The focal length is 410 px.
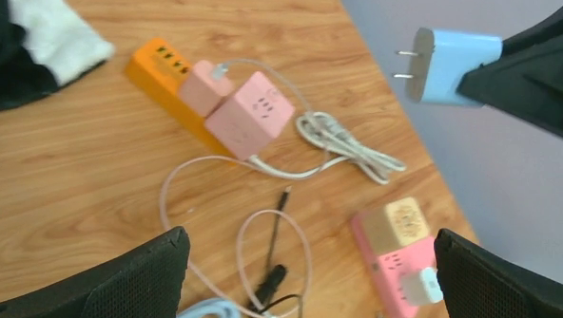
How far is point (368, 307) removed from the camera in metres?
0.512

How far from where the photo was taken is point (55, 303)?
0.081 meters

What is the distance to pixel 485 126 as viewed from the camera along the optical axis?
29.73 inches

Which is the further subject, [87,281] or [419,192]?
[419,192]

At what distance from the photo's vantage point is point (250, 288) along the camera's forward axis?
0.420 meters

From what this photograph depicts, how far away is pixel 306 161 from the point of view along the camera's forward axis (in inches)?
22.28

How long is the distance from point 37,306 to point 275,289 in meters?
0.366

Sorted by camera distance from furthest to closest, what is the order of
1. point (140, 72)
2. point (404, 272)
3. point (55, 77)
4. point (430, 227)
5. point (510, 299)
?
1. point (430, 227)
2. point (404, 272)
3. point (140, 72)
4. point (55, 77)
5. point (510, 299)

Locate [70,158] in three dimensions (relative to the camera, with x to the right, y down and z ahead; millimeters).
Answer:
(-187, 0, 380)

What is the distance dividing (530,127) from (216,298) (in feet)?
2.067

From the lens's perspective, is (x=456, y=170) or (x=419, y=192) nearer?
(x=419, y=192)

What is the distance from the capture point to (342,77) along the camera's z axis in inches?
28.41

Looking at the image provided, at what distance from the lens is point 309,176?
553mm

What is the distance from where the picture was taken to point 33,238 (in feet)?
1.094

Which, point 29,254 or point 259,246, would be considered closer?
point 29,254

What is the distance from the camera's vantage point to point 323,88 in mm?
670

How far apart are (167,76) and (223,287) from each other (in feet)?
0.747

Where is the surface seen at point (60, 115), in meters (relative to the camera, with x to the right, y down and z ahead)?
(-0.202, -0.039, 0.392)

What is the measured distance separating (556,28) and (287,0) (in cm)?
54.2

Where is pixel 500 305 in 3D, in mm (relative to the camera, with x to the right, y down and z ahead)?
(51, 34, 89)

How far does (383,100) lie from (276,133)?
411 mm

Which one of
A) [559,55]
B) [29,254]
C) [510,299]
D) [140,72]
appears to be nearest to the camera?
[510,299]

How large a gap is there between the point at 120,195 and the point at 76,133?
0.070 m
